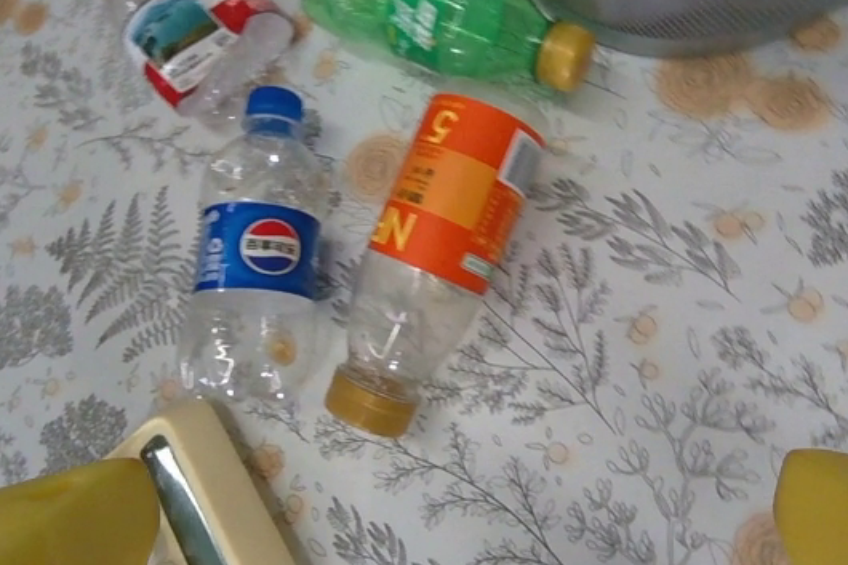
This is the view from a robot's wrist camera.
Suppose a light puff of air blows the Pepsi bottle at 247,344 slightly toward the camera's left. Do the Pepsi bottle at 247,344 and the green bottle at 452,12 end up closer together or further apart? Further apart.
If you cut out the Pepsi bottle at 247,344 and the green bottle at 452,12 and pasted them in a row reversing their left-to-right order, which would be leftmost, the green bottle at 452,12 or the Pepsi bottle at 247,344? The green bottle.
